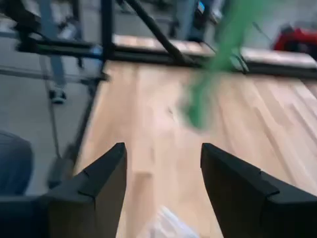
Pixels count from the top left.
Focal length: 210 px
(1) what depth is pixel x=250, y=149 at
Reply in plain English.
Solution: Maybe 46.9 centimeters.
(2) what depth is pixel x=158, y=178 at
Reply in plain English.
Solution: Maybe 38.9 centimeters.
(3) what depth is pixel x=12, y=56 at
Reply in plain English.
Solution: Maybe 181.8 centimeters.
